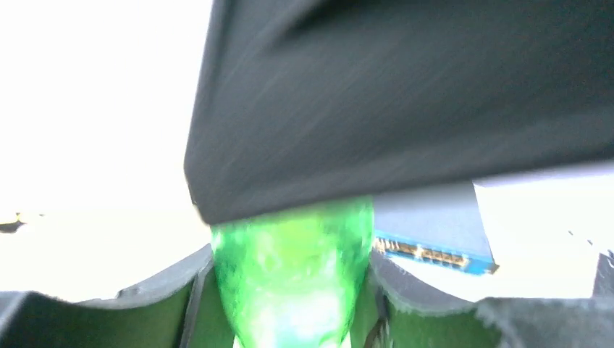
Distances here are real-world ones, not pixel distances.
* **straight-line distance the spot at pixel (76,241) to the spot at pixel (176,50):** 35.0 centimeters
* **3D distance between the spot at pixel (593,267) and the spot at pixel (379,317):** 60.3 centimeters
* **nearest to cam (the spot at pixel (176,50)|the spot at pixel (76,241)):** the spot at pixel (76,241)
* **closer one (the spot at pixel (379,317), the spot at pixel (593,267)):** the spot at pixel (379,317)
